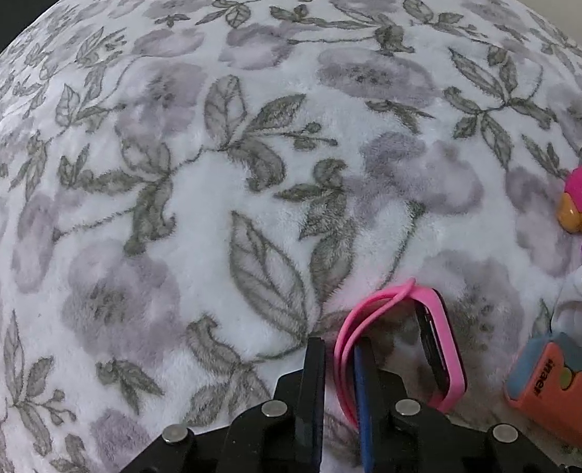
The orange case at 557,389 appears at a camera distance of 8.9cm.
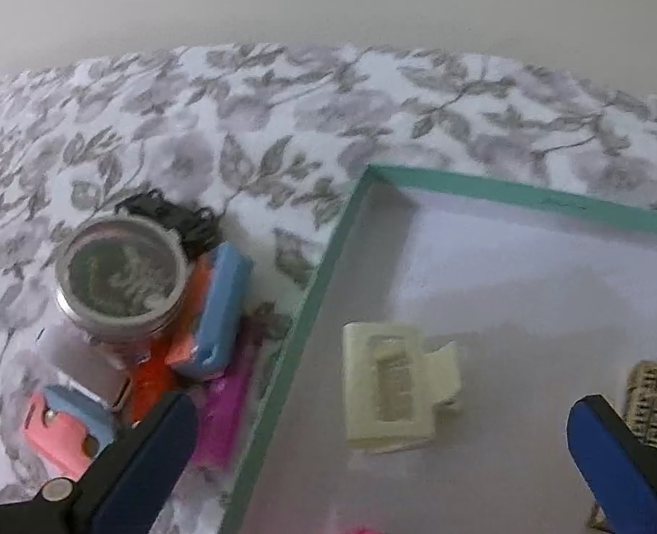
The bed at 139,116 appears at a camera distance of 38.9cm.
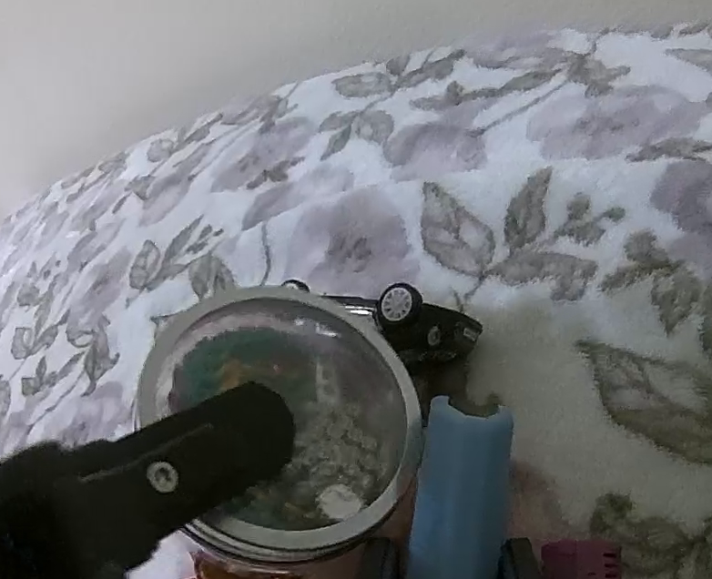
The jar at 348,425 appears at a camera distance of 12.7cm.
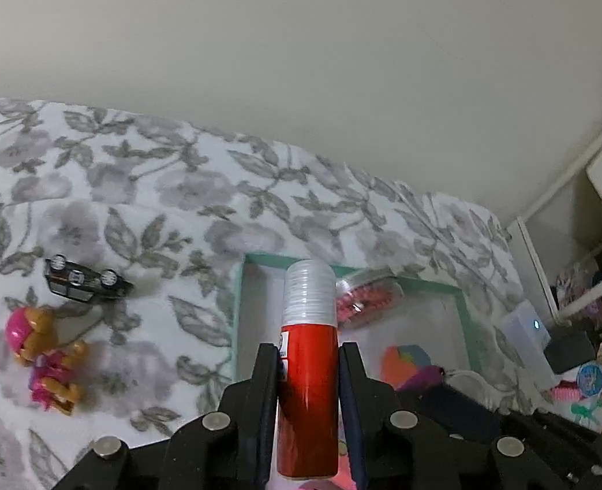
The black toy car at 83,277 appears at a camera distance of 22.0cm.
